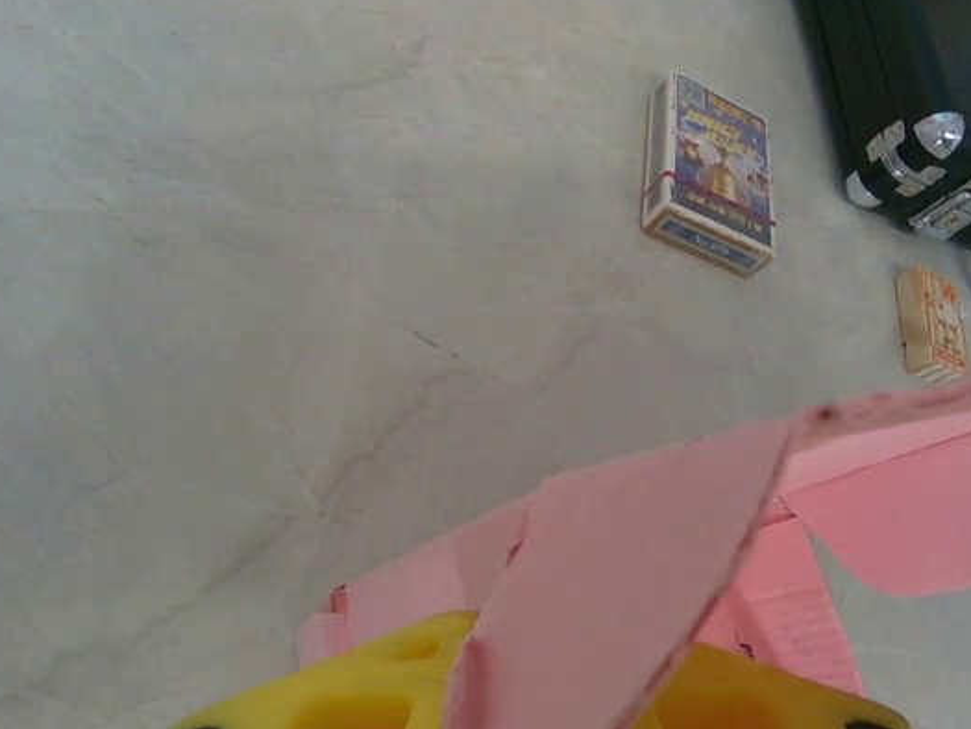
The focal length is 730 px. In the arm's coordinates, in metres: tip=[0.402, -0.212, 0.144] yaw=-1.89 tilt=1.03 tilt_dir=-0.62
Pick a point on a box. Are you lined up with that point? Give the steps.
Box: pixel (707, 163)
Going straight down, the gripper lands at: (319, 716)
Error right in the image ≈ 0.134 m
Error up in the image ≈ 0.225 m
Image right, in the arm's axes = (cos(yaw), sin(yaw)) = (cos(-1.89), sin(-1.89)) = (-0.314, -0.949)
Image up, in the arm's axes = (-sin(yaw), cos(yaw)) = (0.949, -0.314)
Move = error right × image right + error up × image up = 0.134 × (-0.314, -0.949) + 0.225 × (0.949, -0.314) = (0.171, -0.198) m
Target = tip + move = (0.402, -0.212) + (0.171, -0.198) = (0.573, -0.410) m
Distance to move = √(0.171² + (-0.198)²) = 0.262 m
Lined up (within 0.02 m)? 0.262 ≥ 0.02, so no
